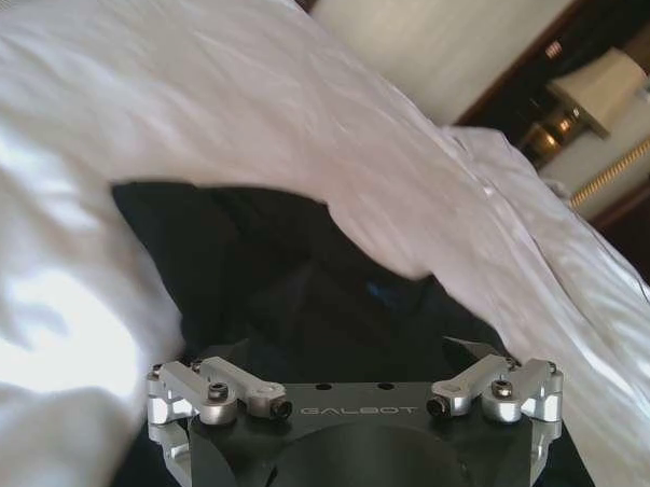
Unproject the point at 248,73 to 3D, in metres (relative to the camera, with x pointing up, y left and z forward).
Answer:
(0.237, 0.107, 0.597)

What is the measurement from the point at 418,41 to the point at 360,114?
276.3 centimetres

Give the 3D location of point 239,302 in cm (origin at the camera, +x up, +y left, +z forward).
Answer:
(-4.0, 5.7, 28.4)

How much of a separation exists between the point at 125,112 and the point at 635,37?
3.096 m

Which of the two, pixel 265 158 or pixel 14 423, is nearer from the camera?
pixel 14 423

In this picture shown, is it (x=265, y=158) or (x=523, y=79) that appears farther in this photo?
(x=523, y=79)

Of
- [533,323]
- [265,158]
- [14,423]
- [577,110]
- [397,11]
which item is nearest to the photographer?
[14,423]

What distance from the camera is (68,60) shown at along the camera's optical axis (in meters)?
0.348

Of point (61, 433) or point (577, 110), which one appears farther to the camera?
point (577, 110)

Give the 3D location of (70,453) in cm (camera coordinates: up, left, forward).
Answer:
(-8.8, 10.7, 17.6)

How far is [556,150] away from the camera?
93.84 inches

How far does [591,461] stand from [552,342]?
21.9 centimetres

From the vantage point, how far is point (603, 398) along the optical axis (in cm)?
67.1

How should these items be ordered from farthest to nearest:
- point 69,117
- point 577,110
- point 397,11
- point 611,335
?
point 397,11
point 577,110
point 611,335
point 69,117

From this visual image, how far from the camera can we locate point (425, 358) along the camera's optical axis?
0.407m

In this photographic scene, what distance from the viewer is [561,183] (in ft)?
7.491

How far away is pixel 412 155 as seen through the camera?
35.30 inches

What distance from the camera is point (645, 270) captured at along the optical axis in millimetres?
1862

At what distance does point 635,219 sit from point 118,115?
231.1cm

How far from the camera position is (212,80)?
1.666ft

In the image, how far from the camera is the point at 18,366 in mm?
185

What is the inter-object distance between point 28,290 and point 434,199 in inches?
26.48

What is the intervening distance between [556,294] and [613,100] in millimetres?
1754
